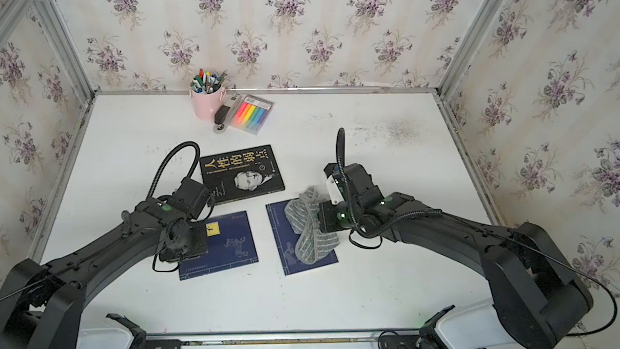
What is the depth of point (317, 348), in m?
0.767
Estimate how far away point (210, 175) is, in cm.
102.1
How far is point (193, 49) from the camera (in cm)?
116.5
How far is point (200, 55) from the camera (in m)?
1.183
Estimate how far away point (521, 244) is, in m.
0.465
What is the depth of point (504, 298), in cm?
45.8
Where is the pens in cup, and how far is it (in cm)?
(204, 82), 112.8 cm
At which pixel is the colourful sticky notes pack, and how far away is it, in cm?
(251, 114), 116.5 cm
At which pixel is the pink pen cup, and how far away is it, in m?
(206, 104), 1.127 m
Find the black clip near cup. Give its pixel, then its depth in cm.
(219, 126), 112.7 cm
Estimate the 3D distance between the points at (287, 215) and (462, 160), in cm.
55.1
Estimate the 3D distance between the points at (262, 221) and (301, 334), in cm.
27.0
